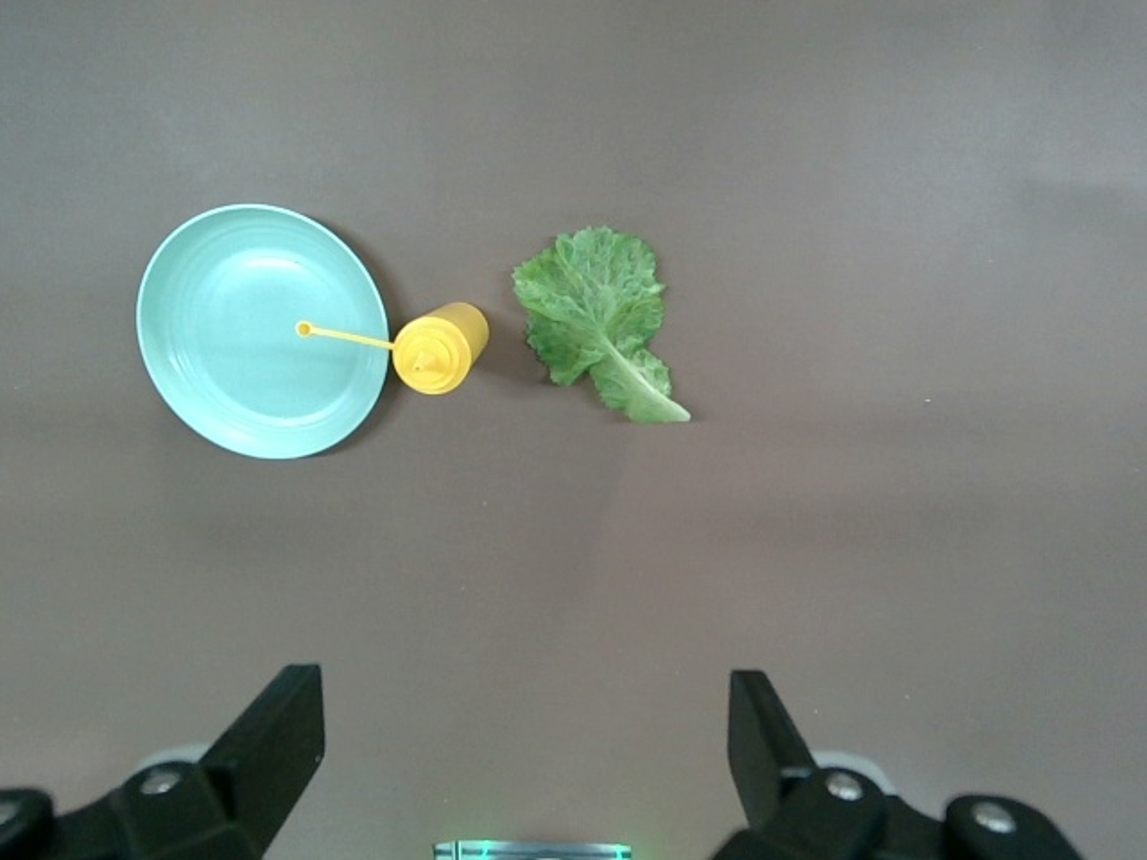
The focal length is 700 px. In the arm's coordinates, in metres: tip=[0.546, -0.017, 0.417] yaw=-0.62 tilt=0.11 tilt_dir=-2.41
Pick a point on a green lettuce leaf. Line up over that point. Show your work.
Green lettuce leaf: pixel (586, 291)
Going straight down, the gripper lands at: (570, 394)
Gap right in the image ≈ 0.014 m
Gap up in the image ≈ 0.084 m
Image right, in the arm's axes = (cos(yaw), sin(yaw)) = (cos(-0.62), sin(-0.62)) = (0.814, -0.581)
Image up, in the arm's axes = (-sin(yaw), cos(yaw)) = (0.581, 0.814)
Move = gap right · image right + gap up · image up = 0.014 · (0.814, -0.581) + 0.084 · (0.581, 0.814) = (0.060, 0.060) m
Target = tip + move = (0.546, -0.017) + (0.060, 0.060) = (0.606, 0.043) m
Distance to move = √(0.060² + 0.060²) = 0.085 m
Lined up to begin with (within 0.02 m)? 0.085 ≥ 0.02, so no
